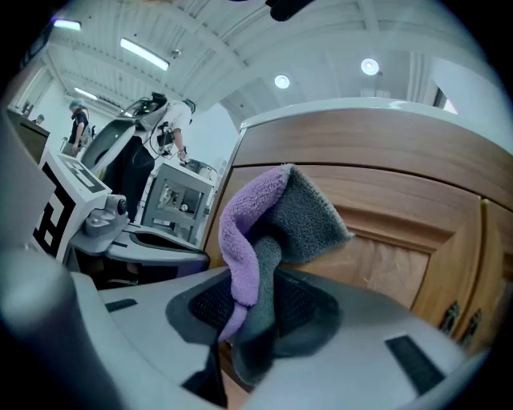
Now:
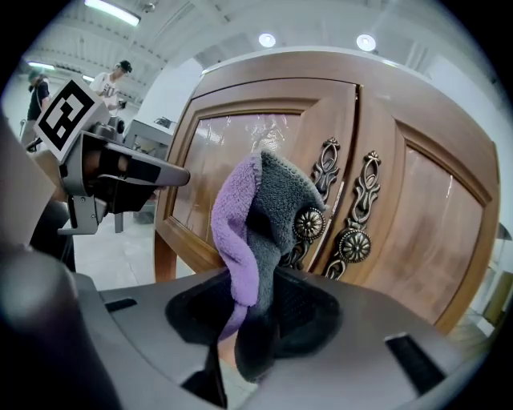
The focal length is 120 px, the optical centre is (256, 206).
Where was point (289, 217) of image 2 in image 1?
moved
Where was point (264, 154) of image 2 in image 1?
moved
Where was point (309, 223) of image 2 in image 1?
moved
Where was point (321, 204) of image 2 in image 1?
moved
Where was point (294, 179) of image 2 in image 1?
moved
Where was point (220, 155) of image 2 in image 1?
hidden
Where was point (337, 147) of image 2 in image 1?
moved
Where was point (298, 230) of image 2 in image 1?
moved
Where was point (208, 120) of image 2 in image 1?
hidden
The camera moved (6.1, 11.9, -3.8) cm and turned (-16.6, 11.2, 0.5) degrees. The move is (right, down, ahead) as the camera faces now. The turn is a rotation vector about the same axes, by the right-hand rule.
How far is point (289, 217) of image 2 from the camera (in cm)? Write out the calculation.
In image 1: it moved, so can't triangulate
Estimated depth ≈ 8.7 cm
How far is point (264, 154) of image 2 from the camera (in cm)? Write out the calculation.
In image 1: it moved, so can't triangulate
Estimated depth ≈ 7.7 cm
